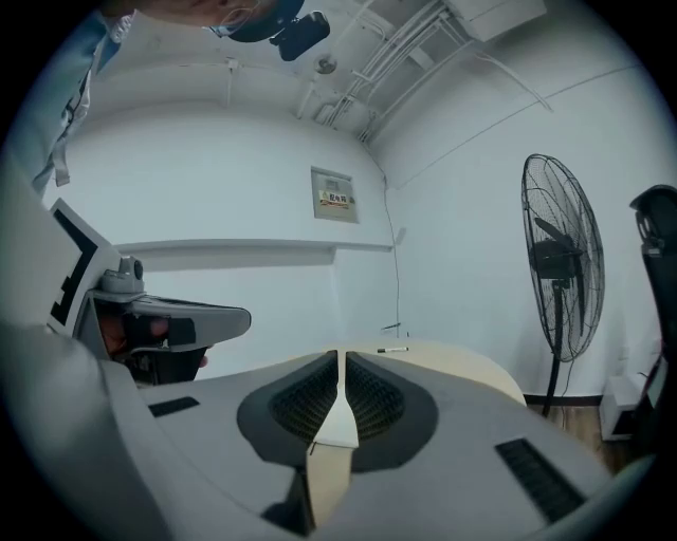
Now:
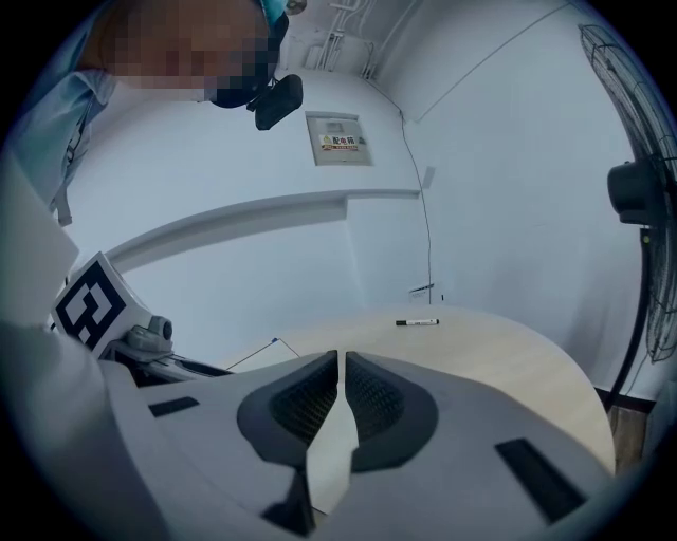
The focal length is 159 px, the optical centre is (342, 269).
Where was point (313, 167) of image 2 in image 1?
[312, 218]
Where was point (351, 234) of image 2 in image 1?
[336, 278]
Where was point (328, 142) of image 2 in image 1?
[326, 197]
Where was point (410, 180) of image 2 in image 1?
[386, 237]
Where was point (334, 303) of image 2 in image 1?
[317, 337]
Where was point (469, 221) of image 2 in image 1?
[430, 273]
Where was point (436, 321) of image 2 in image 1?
[406, 349]
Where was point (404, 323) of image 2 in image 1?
[383, 351]
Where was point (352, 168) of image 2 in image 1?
[343, 224]
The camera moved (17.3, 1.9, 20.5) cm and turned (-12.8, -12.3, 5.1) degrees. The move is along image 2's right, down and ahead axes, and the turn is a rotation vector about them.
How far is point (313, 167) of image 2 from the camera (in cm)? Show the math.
In image 1: (312, 218)
Lens distortion: too large to triangulate
Depth ≈ 97.5 cm
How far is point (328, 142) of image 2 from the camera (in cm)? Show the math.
In image 1: (326, 197)
Lens distortion: too large to triangulate
Depth ≈ 105.7 cm
